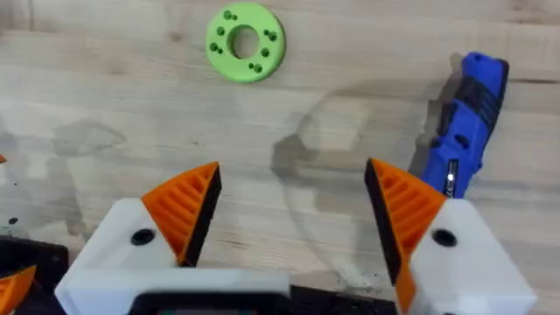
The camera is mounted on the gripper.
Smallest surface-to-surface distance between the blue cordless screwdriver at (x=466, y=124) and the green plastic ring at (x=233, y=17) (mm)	180 millimeters
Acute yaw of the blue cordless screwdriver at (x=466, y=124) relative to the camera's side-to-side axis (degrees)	73 degrees
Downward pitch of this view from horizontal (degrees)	78 degrees
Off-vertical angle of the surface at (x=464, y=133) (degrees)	79 degrees
